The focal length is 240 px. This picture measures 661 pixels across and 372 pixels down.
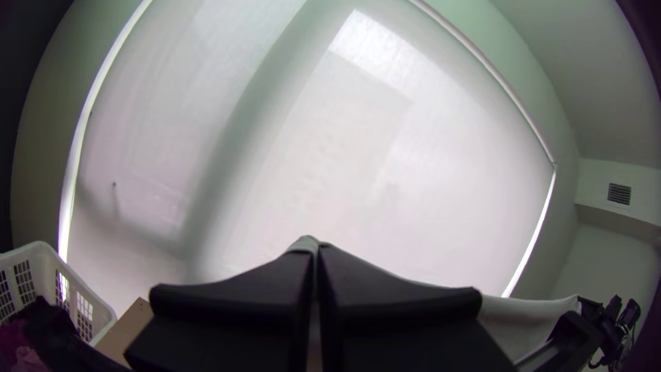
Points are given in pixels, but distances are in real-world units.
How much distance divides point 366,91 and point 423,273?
0.601 m

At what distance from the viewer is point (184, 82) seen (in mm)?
509

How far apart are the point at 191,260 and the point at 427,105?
0.820 m

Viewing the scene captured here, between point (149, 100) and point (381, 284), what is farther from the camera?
point (149, 100)

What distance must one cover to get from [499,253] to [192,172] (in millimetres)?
1186

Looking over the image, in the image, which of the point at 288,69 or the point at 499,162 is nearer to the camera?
the point at 288,69

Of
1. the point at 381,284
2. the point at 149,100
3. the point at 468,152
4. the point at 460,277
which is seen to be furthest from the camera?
the point at 460,277

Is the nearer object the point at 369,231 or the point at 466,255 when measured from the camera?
the point at 369,231

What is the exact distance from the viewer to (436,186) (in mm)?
661

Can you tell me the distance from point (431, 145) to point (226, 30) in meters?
0.668

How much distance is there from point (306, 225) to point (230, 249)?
21.8 centimetres

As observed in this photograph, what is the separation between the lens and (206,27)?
0.489 m

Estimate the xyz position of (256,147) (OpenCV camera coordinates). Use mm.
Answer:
(-142, -108, 570)

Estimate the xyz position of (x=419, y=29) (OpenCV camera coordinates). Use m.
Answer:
(0.338, -0.513, 0.576)

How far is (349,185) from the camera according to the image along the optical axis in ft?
2.038

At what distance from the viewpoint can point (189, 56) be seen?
498 mm

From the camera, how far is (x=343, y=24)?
54.4 cm

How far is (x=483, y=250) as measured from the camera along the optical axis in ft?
2.451

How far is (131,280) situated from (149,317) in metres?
0.173

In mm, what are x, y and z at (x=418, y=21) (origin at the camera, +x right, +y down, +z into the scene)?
(341, -549, 571)

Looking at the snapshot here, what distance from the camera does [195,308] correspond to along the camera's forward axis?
1.53 inches

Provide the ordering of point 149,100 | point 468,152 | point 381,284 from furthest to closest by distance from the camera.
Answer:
point 468,152, point 149,100, point 381,284

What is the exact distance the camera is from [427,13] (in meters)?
0.568
